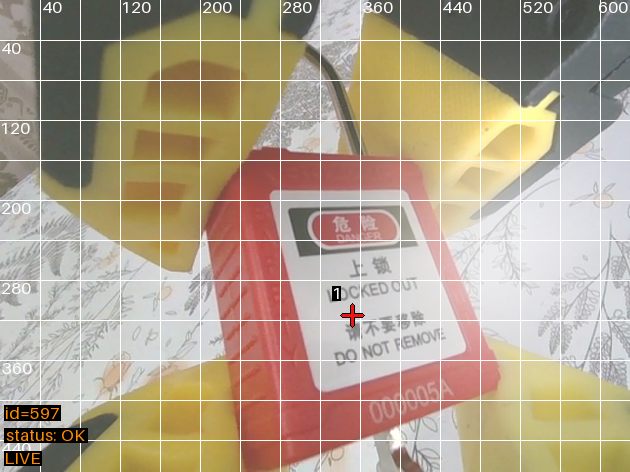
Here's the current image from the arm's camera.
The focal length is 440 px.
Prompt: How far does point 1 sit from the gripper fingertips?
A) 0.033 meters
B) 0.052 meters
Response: A) 0.033 meters

